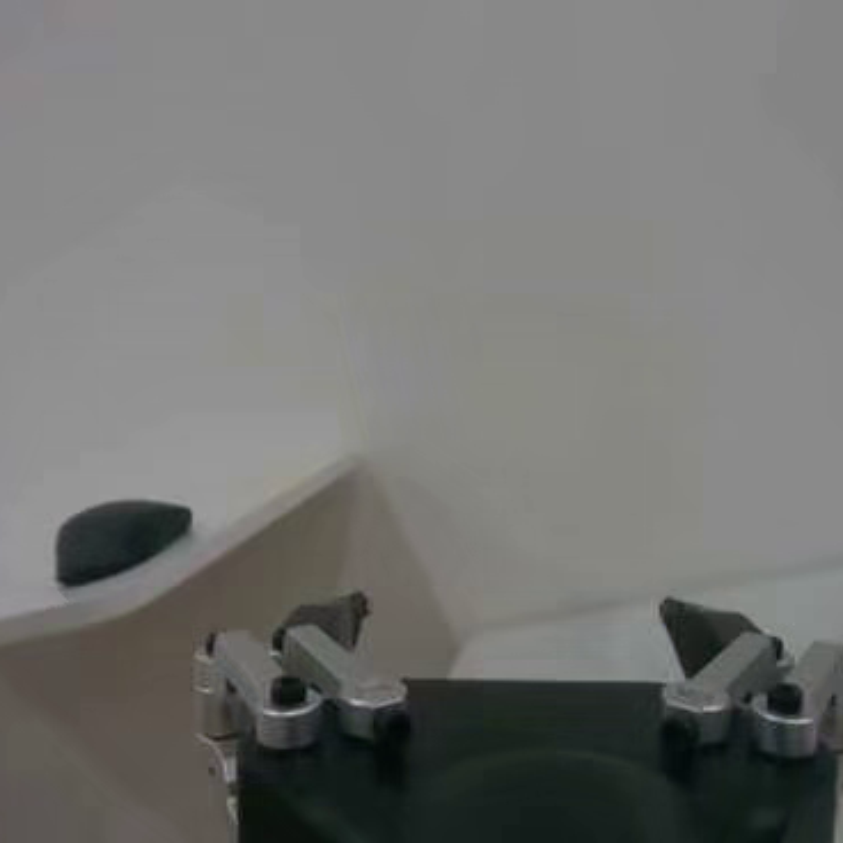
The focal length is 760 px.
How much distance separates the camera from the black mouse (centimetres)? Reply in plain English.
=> The camera is separated from the black mouse by 46.3cm.
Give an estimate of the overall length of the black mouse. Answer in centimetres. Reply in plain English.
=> The maximum extent of the black mouse is roughly 9.1cm.
